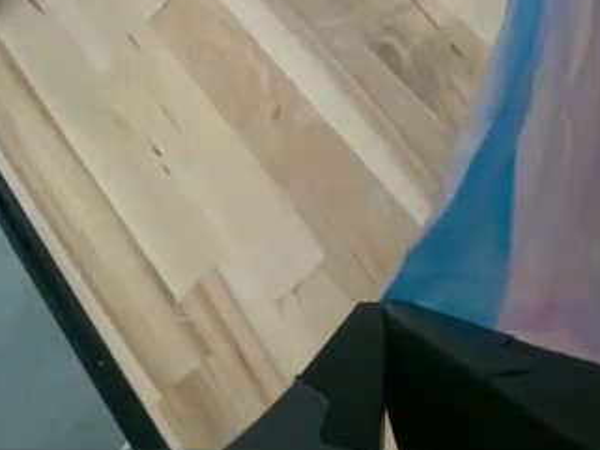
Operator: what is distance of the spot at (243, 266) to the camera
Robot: Approx. 34.1 centimeters
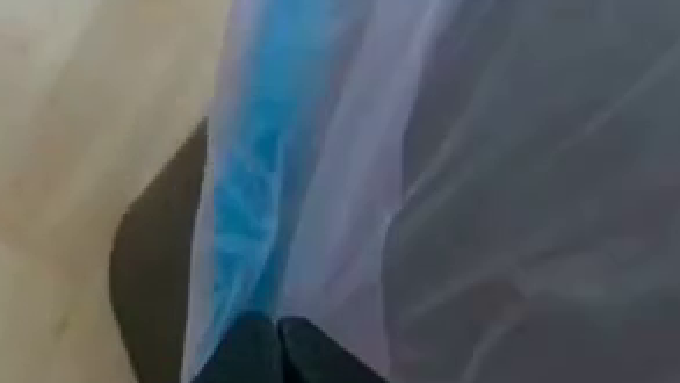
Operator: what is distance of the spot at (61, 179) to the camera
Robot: Approx. 24.2 centimeters
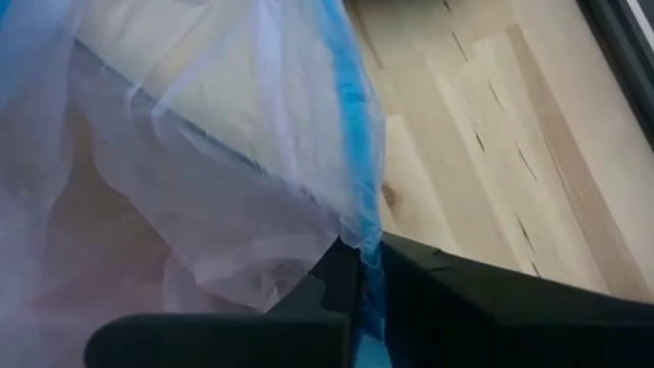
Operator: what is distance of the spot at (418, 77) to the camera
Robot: Approx. 31.8 centimeters
